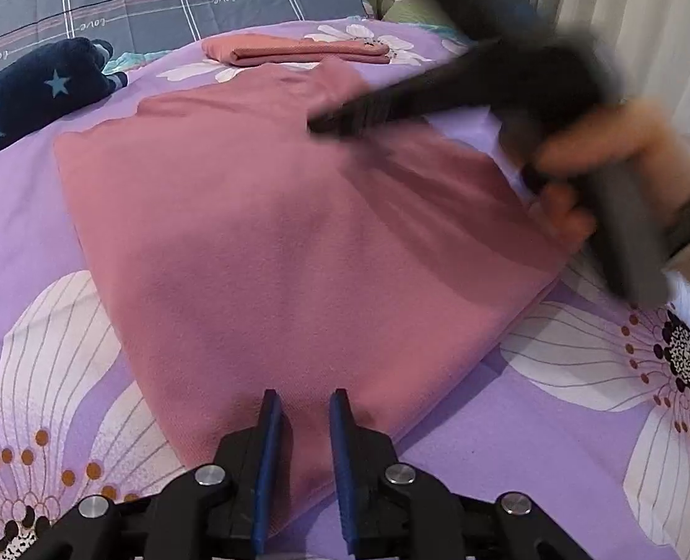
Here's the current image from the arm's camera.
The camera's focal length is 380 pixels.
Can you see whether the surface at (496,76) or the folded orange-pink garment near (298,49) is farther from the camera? folded orange-pink garment near (298,49)
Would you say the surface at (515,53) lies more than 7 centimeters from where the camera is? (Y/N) Y
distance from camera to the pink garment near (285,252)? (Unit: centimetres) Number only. 14.5
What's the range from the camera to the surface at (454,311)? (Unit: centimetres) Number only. 14.0
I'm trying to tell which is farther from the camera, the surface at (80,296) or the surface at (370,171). surface at (370,171)
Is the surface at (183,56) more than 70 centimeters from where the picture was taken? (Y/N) N
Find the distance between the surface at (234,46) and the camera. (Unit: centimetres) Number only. 38.6
